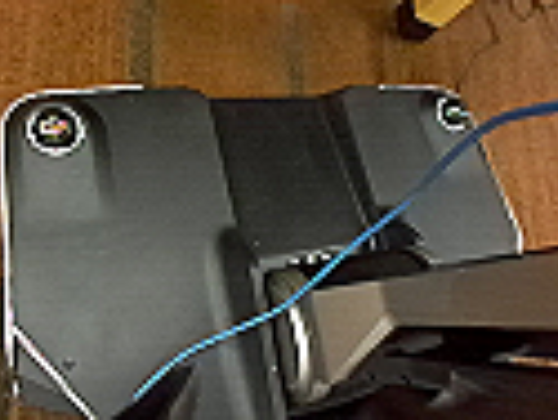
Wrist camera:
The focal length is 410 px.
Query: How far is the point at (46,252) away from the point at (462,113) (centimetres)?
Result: 58.2
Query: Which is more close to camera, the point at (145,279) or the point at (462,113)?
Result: point at (145,279)
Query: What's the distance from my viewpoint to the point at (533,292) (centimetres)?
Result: 19.7
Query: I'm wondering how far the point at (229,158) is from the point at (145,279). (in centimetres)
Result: 18.7
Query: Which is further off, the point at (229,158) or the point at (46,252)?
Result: point at (229,158)
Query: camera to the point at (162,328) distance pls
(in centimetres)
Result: 39.7
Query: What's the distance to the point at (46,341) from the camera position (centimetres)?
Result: 36.1
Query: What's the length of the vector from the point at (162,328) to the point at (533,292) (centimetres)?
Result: 31.8
